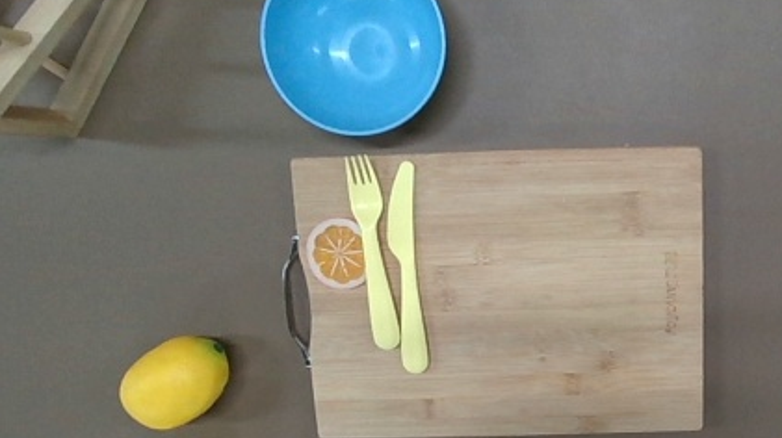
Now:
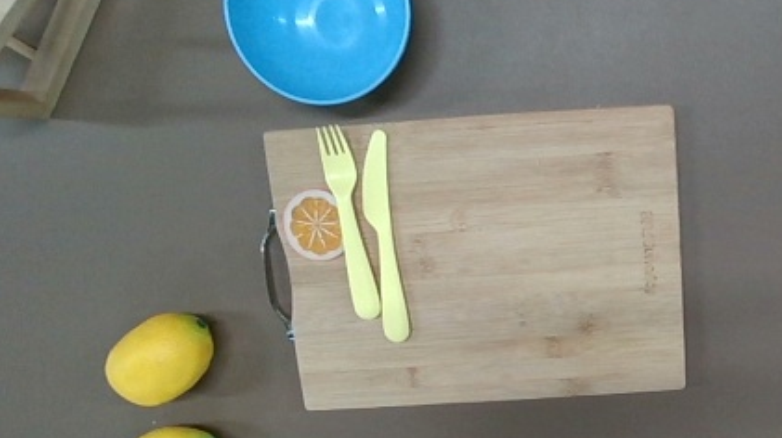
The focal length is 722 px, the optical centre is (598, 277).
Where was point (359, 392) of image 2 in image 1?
[374, 422]
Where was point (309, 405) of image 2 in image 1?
[322, 433]
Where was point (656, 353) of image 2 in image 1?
[674, 393]
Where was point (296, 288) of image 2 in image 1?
[315, 316]
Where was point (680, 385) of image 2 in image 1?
[697, 426]
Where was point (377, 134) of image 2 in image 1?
[405, 165]
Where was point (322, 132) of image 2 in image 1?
[350, 161]
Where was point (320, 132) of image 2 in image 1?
[348, 161]
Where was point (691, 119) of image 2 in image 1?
[718, 161]
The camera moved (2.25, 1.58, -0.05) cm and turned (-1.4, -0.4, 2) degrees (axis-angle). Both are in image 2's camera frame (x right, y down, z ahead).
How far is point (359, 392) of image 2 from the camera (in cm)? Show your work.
Match in image 1: (374, 422)
Lens distortion: small
Corrected for the turn = (374, 422) rotated by (1.4, 0.4, -2) degrees = (385, 411)
Disparity in x = 385 - 359 = 26 px
Pixels from centre = 385 - 598 = -213 px
Depth = (focal length × move right - pixels from centre × move ahead) / disparity = (722 × 2.25 - (-213) × (-0.05)) / 26 = (1624.5 - 10.65) / 26 = 1613.85 / 26 = 62.1 cm
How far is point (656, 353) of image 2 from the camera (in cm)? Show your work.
Match in image 1: (674, 393)
Lens distortion: small
Corrected for the turn = (674, 393) rotated by (1.4, 0.4, -2) degrees = (683, 372)
Disparity in x = 683 - 656 = 27 px
Pixels from centre = 683 - 598 = 85 px
Depth = (focal length × move right - pixels from centre × move ahead) / disparity = (722 × 2.25 - 85 × (-0.05)) / 27 = (1624.5 - (-4.25)) / 27 = 1628.75 / 27 = 60.3 cm
